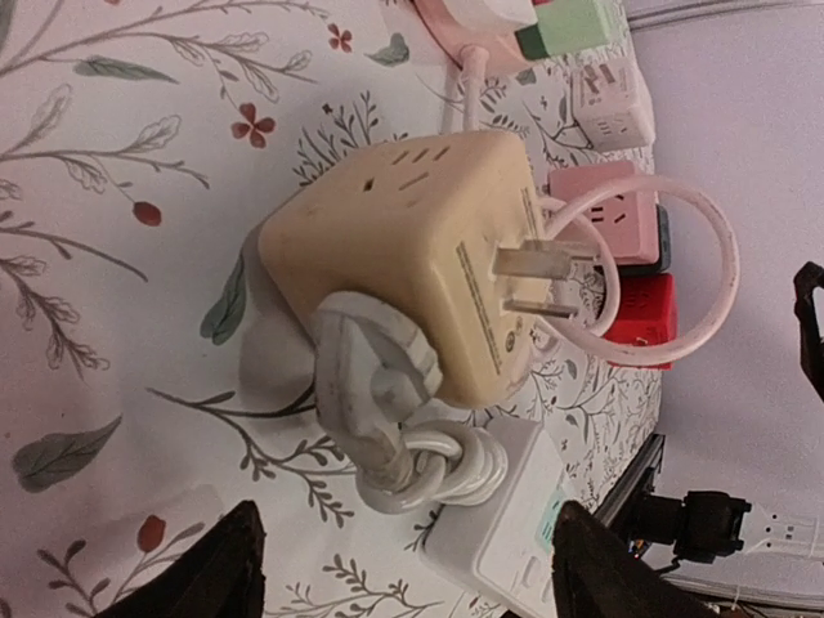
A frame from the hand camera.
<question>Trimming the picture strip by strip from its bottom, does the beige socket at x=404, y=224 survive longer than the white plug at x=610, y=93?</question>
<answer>no</answer>
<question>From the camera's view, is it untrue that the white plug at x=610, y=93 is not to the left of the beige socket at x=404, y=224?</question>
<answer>no</answer>
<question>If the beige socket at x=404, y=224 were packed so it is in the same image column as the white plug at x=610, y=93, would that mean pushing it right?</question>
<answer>yes</answer>
